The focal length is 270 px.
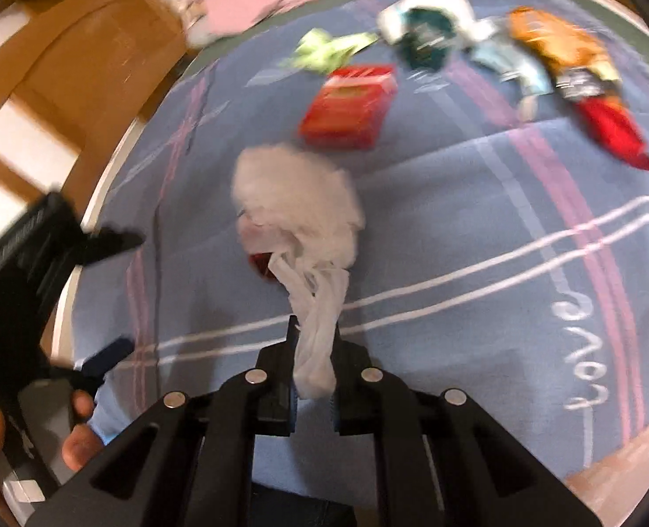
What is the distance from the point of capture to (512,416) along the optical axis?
93 millimetres

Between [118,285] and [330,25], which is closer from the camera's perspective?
[118,285]

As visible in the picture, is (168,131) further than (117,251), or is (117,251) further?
(168,131)

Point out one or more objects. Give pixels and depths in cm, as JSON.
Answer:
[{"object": "blanket", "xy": [473, 216], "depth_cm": 13.6}, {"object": "white plastic bag", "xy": [297, 207], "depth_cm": 11.0}]

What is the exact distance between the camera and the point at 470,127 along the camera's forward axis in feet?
0.512

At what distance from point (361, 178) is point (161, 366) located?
211 mm

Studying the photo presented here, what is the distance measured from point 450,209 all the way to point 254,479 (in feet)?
0.675

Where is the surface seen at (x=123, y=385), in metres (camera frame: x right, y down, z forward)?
(-0.195, 0.121, 0.191)

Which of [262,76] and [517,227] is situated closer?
[517,227]

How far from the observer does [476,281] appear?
0.124m

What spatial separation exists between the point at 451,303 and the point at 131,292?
11.08 inches

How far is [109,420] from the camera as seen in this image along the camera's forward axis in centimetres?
18.5

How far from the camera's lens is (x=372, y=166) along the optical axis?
17.4 centimetres

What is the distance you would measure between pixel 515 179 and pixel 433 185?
0.055m

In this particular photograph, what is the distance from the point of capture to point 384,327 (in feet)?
0.443

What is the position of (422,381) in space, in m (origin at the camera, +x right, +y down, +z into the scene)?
(0.048, 0.058, 0.118)

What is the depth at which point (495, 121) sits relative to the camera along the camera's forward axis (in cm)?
14.9

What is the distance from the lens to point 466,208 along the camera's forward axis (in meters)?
0.139
